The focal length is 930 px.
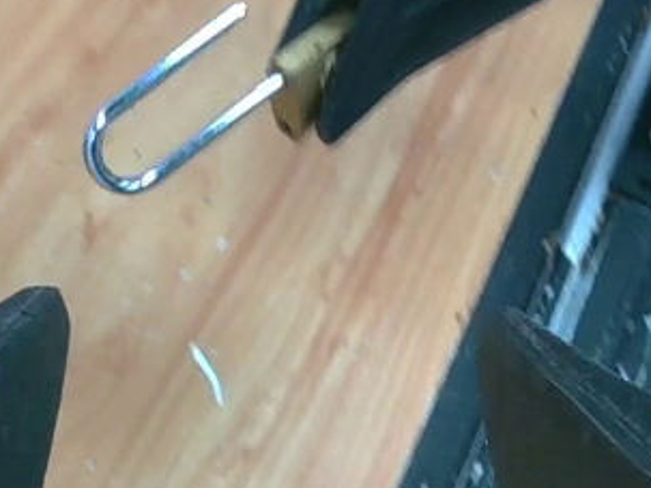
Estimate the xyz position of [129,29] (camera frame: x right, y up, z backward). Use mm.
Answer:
(-118, 129, -547)

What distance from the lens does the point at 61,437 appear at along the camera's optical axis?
454mm

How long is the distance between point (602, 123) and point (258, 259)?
0.766 feet

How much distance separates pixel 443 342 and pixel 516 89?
171mm

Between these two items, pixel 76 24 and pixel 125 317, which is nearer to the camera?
pixel 125 317

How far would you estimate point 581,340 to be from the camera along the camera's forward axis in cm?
51.7

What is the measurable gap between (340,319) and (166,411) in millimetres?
103

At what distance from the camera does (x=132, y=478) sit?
1.485 feet

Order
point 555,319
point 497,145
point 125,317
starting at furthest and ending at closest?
point 497,145, point 555,319, point 125,317

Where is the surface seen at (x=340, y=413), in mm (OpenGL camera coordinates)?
(6, -86, -481)

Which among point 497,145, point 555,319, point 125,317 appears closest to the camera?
point 125,317

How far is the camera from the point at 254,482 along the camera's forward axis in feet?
1.512

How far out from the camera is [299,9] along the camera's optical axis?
23.5cm

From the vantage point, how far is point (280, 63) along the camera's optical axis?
0.772ft

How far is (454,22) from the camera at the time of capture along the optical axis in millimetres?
249

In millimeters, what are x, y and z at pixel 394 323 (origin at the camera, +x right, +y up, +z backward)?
(36, -42, -504)

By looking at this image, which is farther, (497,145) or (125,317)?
(497,145)

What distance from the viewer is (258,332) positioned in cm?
49.0

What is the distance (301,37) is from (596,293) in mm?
342

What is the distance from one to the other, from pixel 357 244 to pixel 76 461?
187 mm

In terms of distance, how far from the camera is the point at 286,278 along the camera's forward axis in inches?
19.81

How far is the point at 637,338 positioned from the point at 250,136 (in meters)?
0.242
